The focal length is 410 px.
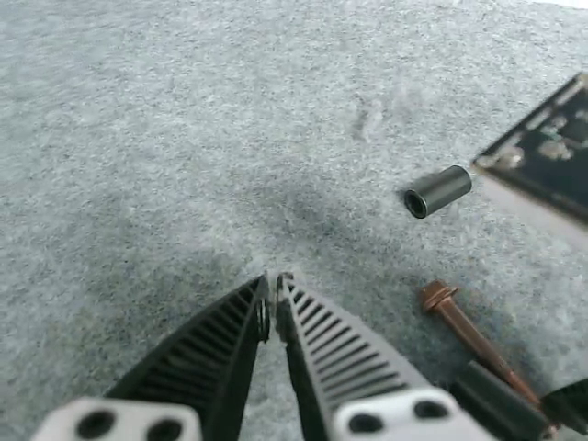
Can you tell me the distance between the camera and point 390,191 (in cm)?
24.5

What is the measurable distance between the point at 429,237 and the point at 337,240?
1.95 inches

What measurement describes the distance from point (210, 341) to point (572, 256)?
0.199 m

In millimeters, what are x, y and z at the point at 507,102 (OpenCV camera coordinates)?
(148, -83, 289)

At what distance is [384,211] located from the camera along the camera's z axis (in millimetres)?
236

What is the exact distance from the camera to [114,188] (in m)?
0.258

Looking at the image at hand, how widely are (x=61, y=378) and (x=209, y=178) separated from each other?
0.132 metres

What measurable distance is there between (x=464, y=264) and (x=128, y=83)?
0.277m

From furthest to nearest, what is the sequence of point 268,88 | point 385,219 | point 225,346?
point 268,88 > point 385,219 > point 225,346

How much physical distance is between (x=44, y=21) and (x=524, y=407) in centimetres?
47.7

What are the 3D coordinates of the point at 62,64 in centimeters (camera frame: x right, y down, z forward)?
(-19.2, -13.0, 34.6)

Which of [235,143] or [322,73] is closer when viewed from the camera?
[235,143]

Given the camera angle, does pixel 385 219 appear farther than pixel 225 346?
Yes

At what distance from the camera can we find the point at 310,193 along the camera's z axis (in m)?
0.247

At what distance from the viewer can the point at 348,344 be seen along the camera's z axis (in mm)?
98

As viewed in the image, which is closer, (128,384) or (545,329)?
(128,384)

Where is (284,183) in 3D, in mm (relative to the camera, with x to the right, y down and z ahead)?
(-6, -23, 253)

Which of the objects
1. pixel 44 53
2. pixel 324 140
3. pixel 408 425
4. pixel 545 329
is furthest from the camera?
pixel 44 53

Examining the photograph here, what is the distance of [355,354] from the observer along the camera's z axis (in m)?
0.094

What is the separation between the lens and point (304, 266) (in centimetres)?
21.7

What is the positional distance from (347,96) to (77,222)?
198 mm

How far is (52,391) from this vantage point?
184 mm

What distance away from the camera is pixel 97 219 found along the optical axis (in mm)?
244
